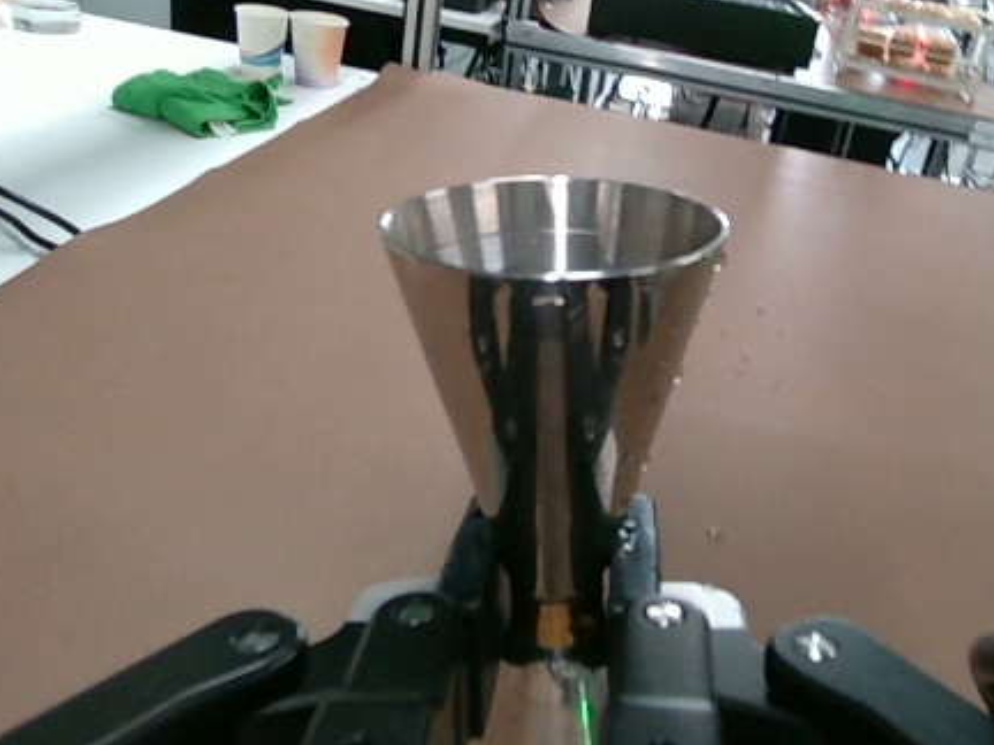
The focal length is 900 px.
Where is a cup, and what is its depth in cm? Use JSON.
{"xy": [320, 31], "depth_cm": 115.5}
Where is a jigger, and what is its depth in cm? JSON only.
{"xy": [555, 288], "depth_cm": 10.8}
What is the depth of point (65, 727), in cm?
9.4
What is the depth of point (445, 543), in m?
0.438
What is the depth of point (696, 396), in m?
0.612
